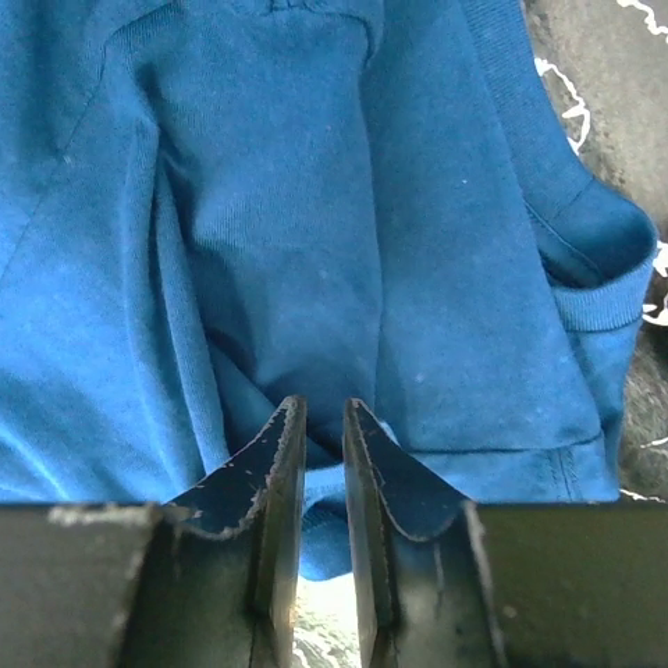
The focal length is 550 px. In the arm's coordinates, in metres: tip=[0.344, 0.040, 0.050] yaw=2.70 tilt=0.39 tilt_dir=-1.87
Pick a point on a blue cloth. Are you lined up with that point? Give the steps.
Blue cloth: pixel (166, 216)
Where the gripper would land: (327, 367)
Gap right in the image ≈ -0.044 m
Gap up in the image ≈ 0.047 m
Image right, in the arm's axes = (cos(yaw), sin(yaw)) = (cos(2.70), sin(2.70)) = (-0.904, 0.427)
Image up, in the arm's axes = (-sin(yaw), cos(yaw)) = (-0.427, -0.904)
Move = gap right × image right + gap up × image up = -0.044 × (-0.904, 0.427) + 0.047 × (-0.427, -0.904) = (0.020, -0.061) m
New position = tip + move = (0.344, 0.040) + (0.020, -0.061) = (0.364, -0.021) m
Distance to move = √(0.020² + (-0.061)²) = 0.064 m
Lined up (within 0.02 m)? 0.064 ≥ 0.02, so no
